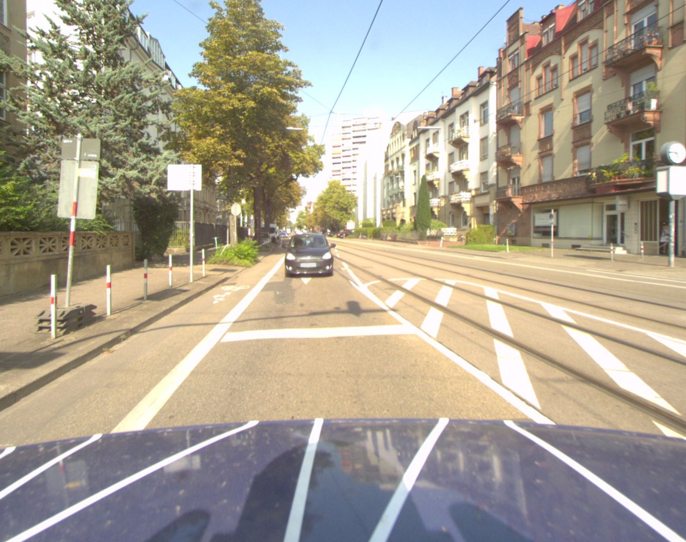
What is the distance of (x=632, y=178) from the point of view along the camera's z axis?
71.6 ft

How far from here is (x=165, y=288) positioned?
1034 cm

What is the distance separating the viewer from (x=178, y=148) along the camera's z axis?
16.1 m

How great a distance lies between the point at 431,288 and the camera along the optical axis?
10.5 meters

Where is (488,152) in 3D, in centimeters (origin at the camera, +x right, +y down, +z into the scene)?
(1429, -1180, 3667)

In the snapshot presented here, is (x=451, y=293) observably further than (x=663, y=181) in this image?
No

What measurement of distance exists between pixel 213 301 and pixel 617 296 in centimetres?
1011

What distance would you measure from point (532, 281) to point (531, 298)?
11.4 feet

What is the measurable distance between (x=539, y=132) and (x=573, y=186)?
5842mm

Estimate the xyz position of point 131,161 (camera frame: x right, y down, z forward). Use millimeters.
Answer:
(-7146, -3664, 11658)

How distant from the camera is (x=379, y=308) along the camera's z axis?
790cm

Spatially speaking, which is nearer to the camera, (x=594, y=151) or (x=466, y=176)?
(x=594, y=151)

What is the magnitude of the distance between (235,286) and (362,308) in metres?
5.28

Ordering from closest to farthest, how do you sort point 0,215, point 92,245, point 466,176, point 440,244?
point 0,215, point 92,245, point 440,244, point 466,176

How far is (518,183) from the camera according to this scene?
32755mm

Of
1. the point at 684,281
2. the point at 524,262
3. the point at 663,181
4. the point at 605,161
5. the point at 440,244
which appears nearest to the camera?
the point at 684,281

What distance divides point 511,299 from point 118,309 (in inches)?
343

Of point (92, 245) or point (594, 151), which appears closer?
point (92, 245)

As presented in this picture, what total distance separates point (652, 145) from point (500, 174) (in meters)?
12.4

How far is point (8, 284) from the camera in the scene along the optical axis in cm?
757

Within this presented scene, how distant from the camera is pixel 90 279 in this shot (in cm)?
1092

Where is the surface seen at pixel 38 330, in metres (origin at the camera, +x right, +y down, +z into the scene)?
(-5.01, 0.97, 5.84)

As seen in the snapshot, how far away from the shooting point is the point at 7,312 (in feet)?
22.5
